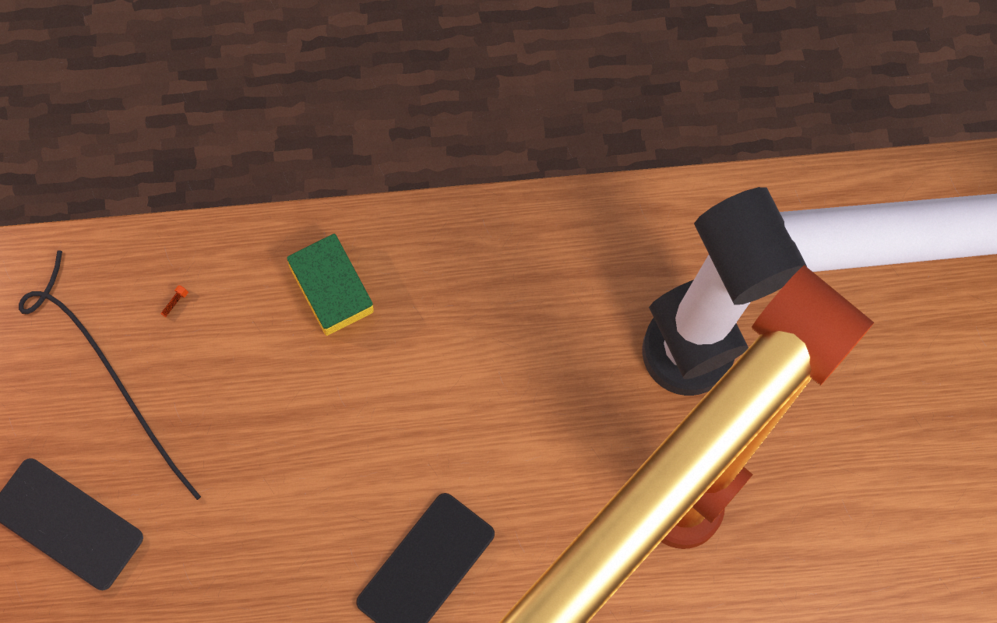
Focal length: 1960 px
What distance separates the phone at (68, 524) from the camera? Roughly is fine. Reply in plain English. -> The z-distance from the camera to the phone at (68, 524) is 2.1 m.
How much farther from the camera is pixel (599, 124) than the sponge at (330, 284)? Roughly is fine. Reply in plain English. -> Behind the sponge at (330, 284), at a greater camera distance, sits pixel (599, 124), by 1.0 m.
Compute the depth of the bolt at (174, 300) in camera coordinates. Roughly is fine. Reply in plain English. -> The z-distance from the camera to the bolt at (174, 300) is 2.2 m.
Find the distance between pixel (118, 124) and the camera. Roughly is fine. Reply in plain English. -> Relative to the camera, pixel (118, 124) sits at a depth of 3.1 m.
Check if pixel (473, 103) is closer to camera than pixel (703, 385). -> Nope.
